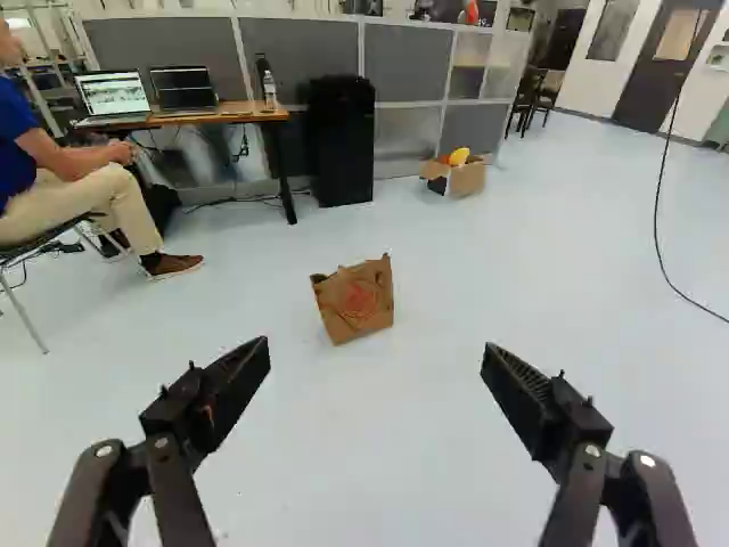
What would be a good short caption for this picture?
Robot gripper facing a paper bag
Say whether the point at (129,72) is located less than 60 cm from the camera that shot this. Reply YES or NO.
NO
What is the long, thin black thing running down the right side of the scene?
It looks like a black cable or cord.
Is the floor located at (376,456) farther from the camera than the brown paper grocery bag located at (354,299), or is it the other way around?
The brown paper grocery bag, it's more distant.
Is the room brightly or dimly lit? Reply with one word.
Brightly
